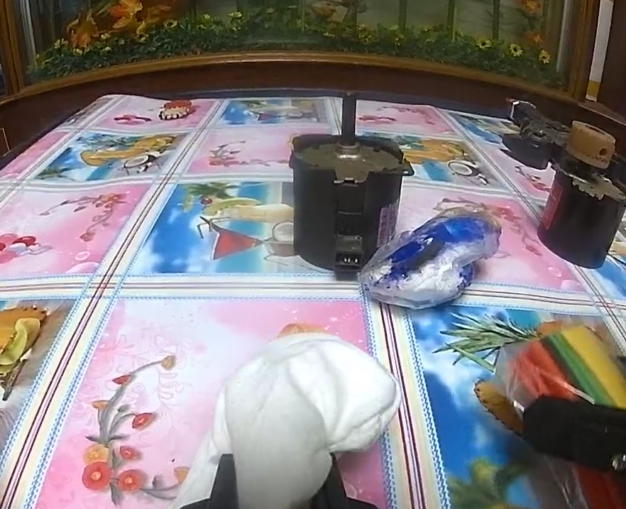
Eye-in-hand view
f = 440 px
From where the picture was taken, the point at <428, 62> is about 120.9 cm away.
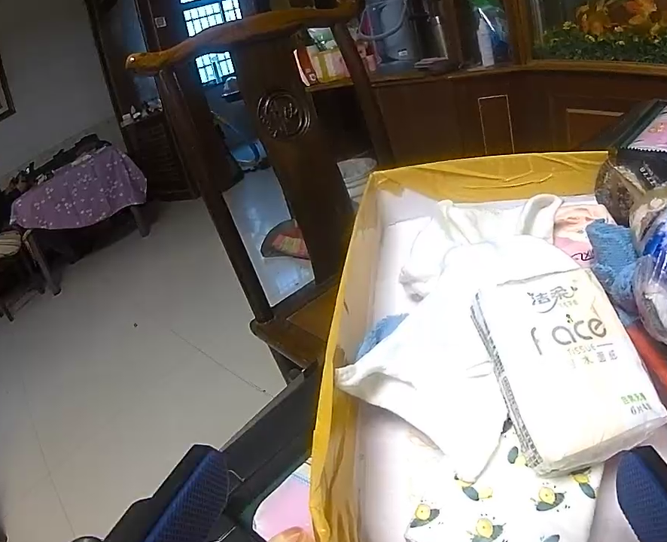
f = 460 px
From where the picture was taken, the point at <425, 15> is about 155.6 cm away.
